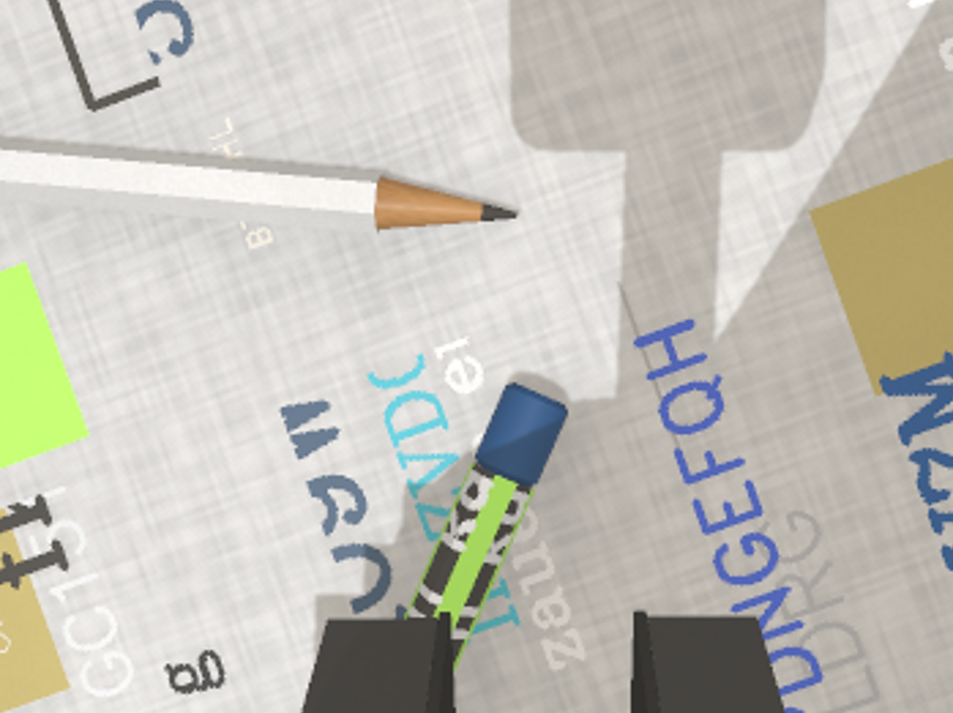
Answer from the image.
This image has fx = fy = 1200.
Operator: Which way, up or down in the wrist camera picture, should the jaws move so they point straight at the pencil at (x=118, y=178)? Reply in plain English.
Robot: In the wrist camera image, pointing straight at the pencil at (x=118, y=178) requires the gripper to move up.
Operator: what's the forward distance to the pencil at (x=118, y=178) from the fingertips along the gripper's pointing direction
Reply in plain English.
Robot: The pencil at (x=118, y=178) lies ahead of the gripper tips, along the gripper axis, by 2.4 inches.
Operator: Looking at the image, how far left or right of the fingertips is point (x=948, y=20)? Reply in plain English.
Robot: Laterally, point (x=948, y=20) lies away from the gripper tips by 2.5 inches to the right.
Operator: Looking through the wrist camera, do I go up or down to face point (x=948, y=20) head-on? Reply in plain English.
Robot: Judging by the wrist camera, the tool tip reaches alignment with point (x=948, y=20) by moving up.
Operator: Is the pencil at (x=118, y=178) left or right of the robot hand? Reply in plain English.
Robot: To bring the tool in line with the pencil at (x=118, y=178), nudge it left.
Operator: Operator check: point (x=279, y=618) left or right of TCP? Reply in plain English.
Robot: Aligning the TCP with point (x=279, y=618) requires a shift to the left.
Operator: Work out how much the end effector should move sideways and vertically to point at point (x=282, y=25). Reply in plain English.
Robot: Getting the TCP in line with point (x=282, y=25) takes 1.6 inches to the left and 2.8 inches up.
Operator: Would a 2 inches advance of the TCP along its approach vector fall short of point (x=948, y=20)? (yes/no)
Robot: Yes
